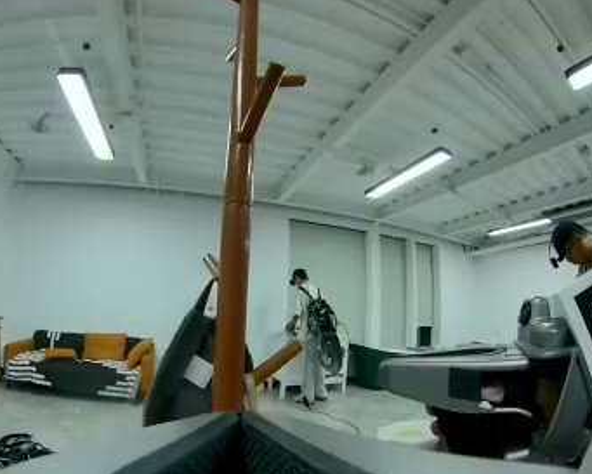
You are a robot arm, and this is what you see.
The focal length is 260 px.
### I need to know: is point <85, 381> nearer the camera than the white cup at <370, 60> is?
not in this picture

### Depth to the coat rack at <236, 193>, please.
about 0.36 metres

